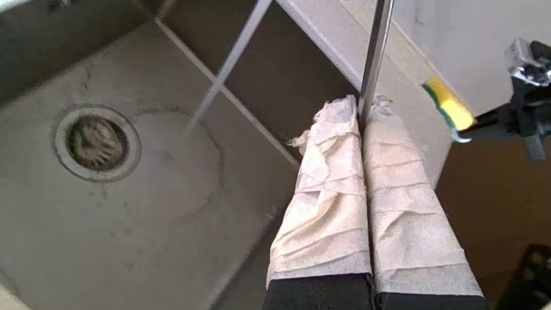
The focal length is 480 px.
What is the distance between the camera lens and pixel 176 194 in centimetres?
75.0

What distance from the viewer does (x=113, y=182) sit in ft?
2.320

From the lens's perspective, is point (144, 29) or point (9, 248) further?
point (144, 29)

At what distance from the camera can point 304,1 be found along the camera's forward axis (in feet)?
2.432

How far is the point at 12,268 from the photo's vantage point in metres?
0.595

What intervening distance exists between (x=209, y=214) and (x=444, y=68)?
457 millimetres

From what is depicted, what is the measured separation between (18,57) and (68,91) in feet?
0.490

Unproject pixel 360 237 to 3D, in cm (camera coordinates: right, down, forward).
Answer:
(1.6, 1.5, 8.8)

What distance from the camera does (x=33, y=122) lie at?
67.8 cm

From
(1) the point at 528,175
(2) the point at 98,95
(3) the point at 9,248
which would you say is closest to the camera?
(3) the point at 9,248

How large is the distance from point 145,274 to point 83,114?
0.832 ft

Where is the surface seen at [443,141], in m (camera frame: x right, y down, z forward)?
(0.278, -0.022, 0.767)

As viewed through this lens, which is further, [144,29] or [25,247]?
[144,29]

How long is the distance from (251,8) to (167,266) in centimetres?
41.4

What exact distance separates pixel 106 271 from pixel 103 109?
0.247 metres

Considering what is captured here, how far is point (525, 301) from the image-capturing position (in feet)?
2.286

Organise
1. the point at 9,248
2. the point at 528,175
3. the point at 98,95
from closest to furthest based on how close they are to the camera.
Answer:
the point at 9,248
the point at 98,95
the point at 528,175

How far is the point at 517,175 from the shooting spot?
1.416m

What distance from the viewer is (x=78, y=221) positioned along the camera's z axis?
0.659 meters

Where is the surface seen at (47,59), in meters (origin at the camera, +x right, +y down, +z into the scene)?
(-0.302, -0.128, 0.649)

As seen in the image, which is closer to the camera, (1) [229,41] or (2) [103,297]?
(2) [103,297]

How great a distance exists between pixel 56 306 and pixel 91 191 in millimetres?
157

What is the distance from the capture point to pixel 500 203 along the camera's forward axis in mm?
1500
